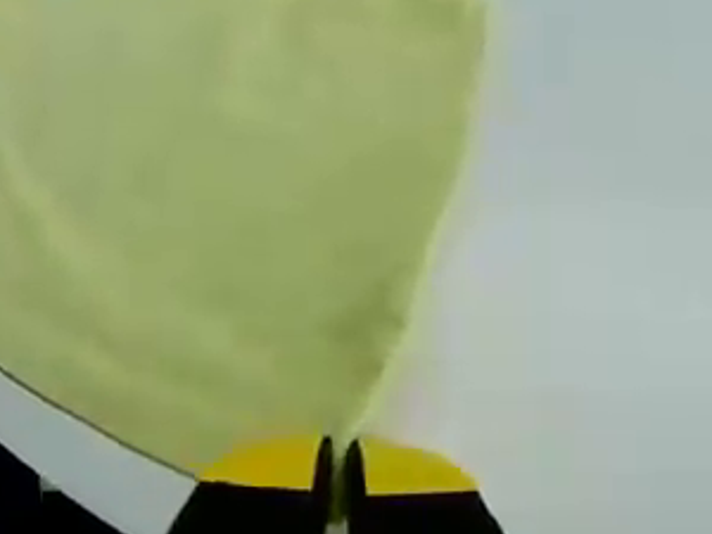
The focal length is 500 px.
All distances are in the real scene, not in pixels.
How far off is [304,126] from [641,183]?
0.12 meters

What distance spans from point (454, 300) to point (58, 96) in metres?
0.19

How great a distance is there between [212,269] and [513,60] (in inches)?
5.10

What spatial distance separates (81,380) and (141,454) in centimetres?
3.1

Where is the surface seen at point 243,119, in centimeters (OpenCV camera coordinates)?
(-4.0, -5.2, 16.8)

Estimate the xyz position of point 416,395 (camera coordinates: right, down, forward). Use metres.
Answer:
(0.016, 0.033, 0.126)

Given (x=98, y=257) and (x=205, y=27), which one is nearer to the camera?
(x=98, y=257)

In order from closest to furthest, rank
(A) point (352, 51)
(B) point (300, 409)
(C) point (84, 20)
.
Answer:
(B) point (300, 409) → (A) point (352, 51) → (C) point (84, 20)

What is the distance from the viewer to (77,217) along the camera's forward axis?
0.516 ft

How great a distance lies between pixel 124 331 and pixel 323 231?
67mm

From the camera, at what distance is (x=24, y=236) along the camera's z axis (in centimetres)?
15.8

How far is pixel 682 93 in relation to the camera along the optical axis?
0.507 feet

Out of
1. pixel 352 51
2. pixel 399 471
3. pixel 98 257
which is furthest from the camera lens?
pixel 352 51

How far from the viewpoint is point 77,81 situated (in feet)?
0.61

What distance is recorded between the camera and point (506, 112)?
0.16 m

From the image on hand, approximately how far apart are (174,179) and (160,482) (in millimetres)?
98

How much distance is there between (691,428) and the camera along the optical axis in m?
0.11

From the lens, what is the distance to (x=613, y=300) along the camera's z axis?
0.13 metres

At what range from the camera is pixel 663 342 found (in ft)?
0.40

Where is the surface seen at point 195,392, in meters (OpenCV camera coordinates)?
(-0.043, 0.035, 0.128)

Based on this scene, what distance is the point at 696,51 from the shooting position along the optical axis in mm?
163

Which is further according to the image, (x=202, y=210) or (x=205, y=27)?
(x=205, y=27)

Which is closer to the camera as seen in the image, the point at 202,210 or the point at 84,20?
the point at 202,210
